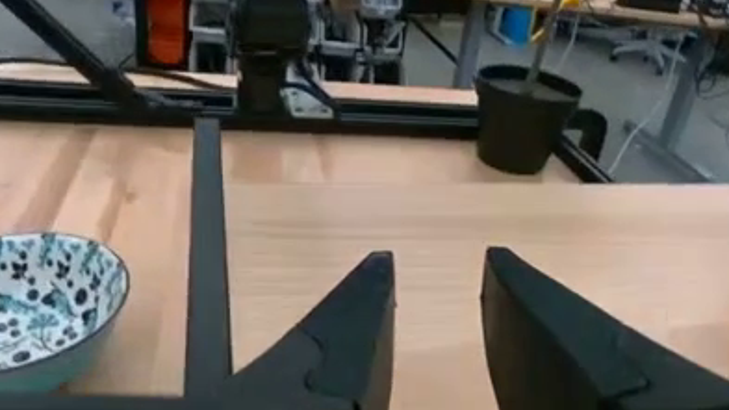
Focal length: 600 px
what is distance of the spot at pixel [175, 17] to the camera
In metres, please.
2.63 meters
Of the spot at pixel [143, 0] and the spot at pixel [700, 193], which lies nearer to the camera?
The spot at pixel [700, 193]
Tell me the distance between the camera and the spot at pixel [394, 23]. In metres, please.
2.55 meters
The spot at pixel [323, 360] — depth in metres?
0.07 meters
